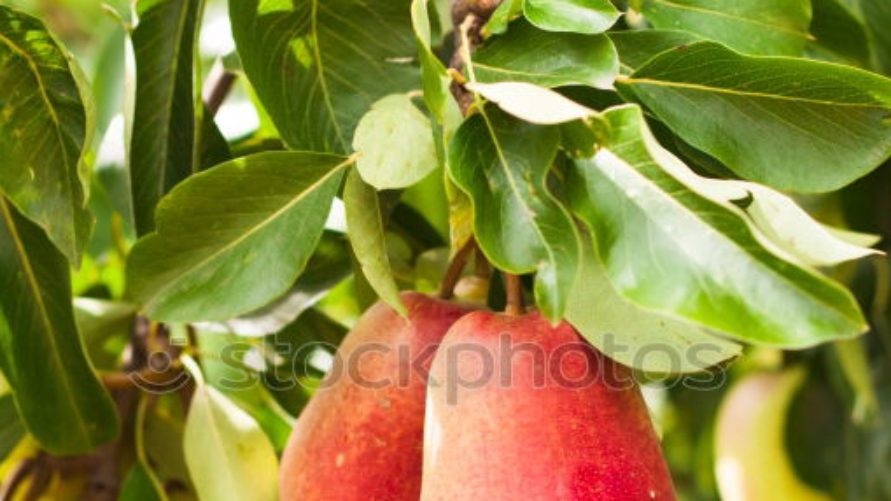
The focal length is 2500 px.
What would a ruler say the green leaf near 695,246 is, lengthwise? 7.1 cm
